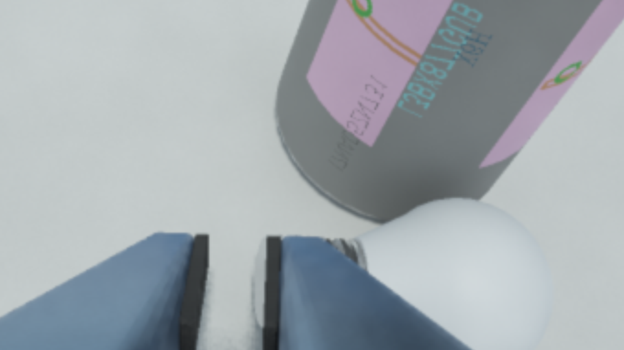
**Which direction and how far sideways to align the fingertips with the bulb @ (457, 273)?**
Roughly 3.7 cm right for the bulb @ (457, 273).

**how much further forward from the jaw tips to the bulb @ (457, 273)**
About 0.9 cm along the axis.

